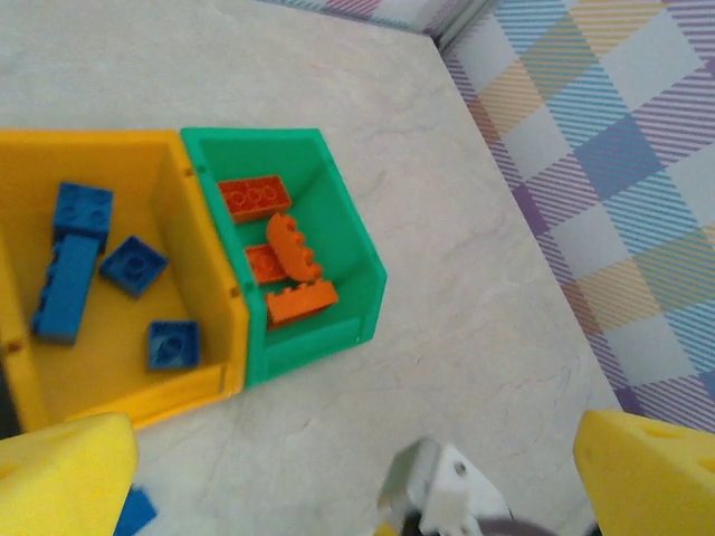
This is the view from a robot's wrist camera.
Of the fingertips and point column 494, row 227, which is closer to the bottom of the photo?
the fingertips

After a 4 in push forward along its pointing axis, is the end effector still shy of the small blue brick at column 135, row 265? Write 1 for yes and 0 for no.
1

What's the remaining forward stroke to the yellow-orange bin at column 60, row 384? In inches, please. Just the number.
5.7

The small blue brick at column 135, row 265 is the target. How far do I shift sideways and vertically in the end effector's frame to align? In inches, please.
6.0 left; 2.4 down

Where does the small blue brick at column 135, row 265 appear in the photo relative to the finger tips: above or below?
above

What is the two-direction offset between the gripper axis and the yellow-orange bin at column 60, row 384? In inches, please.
7.1 left; 4.3 down

